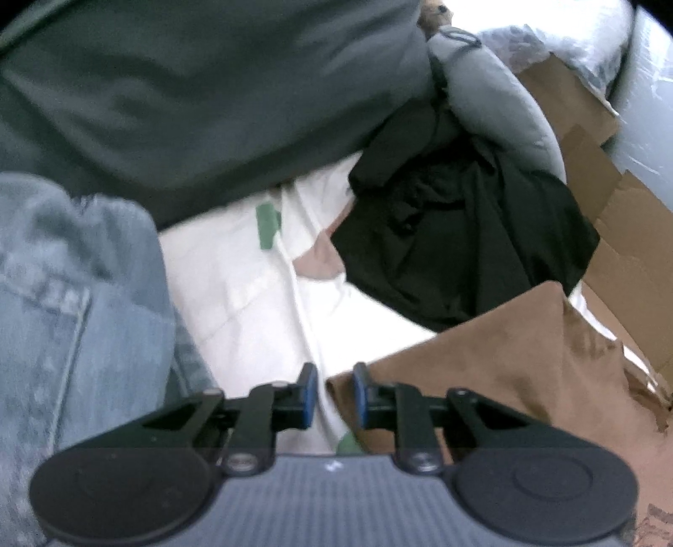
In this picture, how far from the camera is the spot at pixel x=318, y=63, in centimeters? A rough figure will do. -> 21
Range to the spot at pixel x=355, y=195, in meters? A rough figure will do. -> 0.25
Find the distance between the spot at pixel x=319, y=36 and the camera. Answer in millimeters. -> 193
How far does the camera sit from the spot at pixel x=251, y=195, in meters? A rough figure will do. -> 0.26
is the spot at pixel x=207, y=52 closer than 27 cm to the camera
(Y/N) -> Y.
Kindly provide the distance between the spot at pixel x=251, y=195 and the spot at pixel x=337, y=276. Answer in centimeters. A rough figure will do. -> 11
